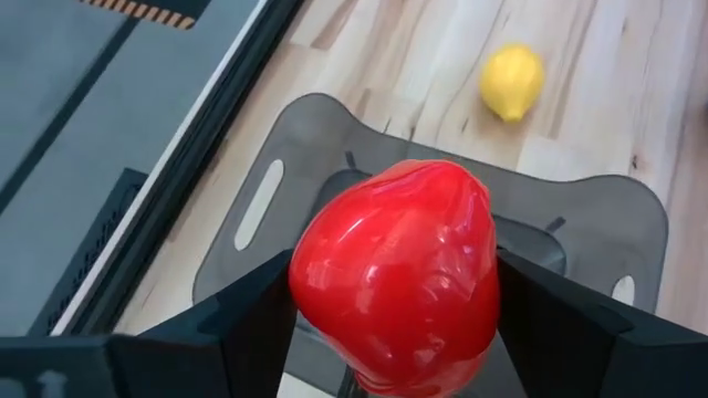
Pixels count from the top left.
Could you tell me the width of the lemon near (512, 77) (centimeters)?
approx. 4.2 cm
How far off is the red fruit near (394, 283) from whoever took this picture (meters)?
approx. 0.072 m
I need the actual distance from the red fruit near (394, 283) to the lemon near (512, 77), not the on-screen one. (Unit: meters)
approx. 0.217 m
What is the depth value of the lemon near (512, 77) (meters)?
approx. 0.239 m
